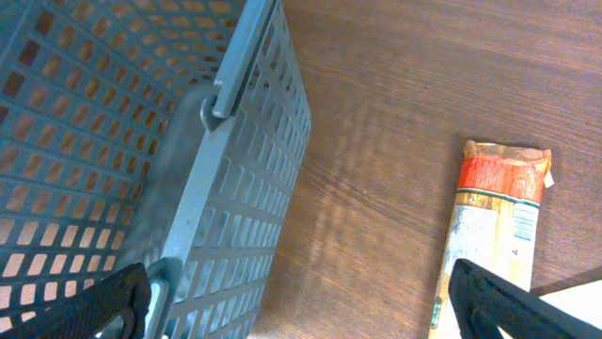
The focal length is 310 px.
Hey, could you tell me where the barcode sits relative to the gripper camera? Give me x, y, z in mm, with the axes defined as x right, y down, z forward.
(243, 47, 329)
